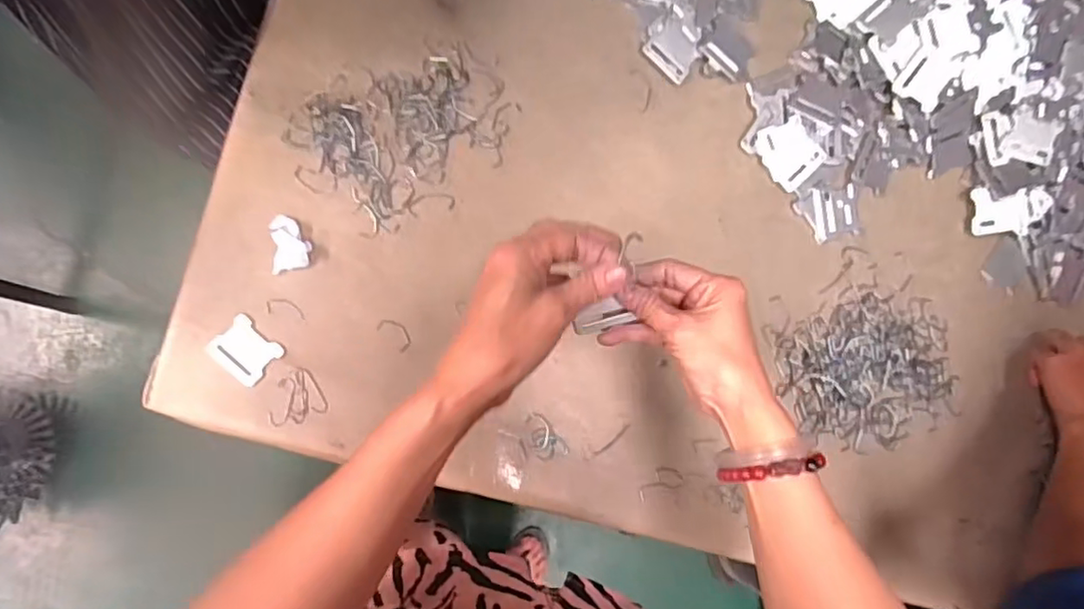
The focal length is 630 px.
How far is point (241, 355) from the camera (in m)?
0.54
